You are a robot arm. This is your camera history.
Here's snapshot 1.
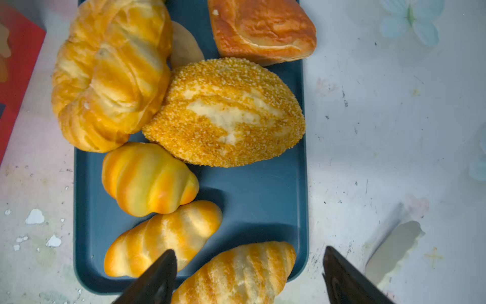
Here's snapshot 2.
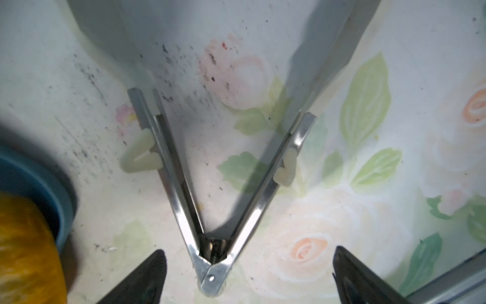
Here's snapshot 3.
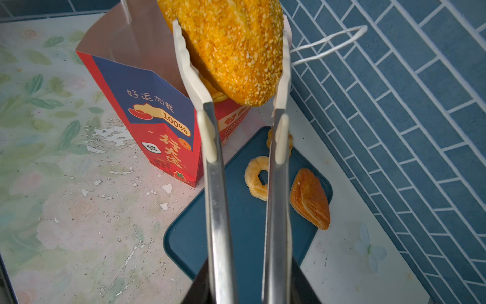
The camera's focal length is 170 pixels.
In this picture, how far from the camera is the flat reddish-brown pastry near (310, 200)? 412 millimeters.
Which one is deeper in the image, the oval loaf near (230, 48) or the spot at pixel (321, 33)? The spot at pixel (321, 33).
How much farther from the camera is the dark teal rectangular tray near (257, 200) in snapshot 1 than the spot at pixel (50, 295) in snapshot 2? 106 millimeters.
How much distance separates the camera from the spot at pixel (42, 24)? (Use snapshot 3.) 402 millimeters.
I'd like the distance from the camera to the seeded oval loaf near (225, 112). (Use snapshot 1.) 145 millimeters.
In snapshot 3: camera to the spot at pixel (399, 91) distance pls 366 millimeters.
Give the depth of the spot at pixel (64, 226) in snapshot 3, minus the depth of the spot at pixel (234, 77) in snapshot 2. 196 millimeters.
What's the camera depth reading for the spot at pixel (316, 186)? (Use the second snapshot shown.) 127 millimeters.
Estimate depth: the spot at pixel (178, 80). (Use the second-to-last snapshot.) 105 millimeters.
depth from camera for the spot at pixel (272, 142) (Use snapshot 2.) 117 millimeters.
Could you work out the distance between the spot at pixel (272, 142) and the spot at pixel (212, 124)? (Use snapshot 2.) 42 millimeters.
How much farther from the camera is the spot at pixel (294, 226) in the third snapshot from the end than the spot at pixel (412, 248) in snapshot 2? 71 millimeters.
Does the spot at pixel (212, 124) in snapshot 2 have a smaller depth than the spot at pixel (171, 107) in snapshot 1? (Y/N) Y.
